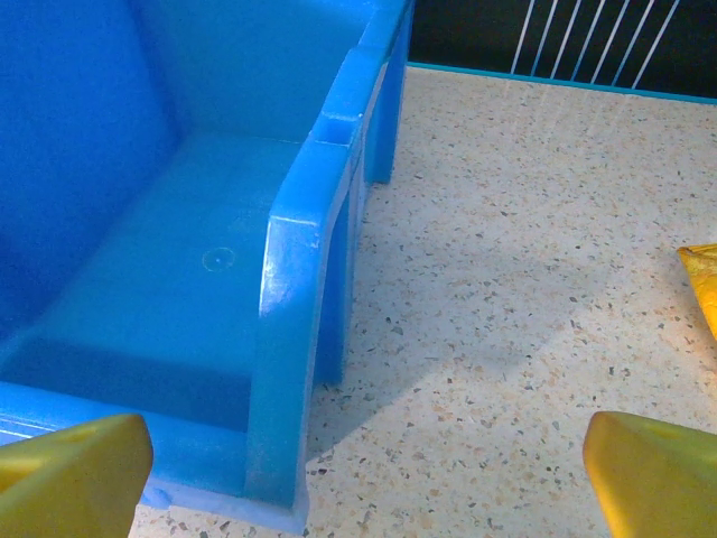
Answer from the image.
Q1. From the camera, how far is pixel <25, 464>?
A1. 7.0 centimeters.

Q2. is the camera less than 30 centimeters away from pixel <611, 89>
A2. Nope.

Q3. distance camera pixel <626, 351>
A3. 19.7 centimeters.

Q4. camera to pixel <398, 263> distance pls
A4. 22.7 centimeters.

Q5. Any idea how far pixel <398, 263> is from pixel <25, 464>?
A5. 17.7 centimeters.

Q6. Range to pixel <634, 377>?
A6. 18.8 centimeters.

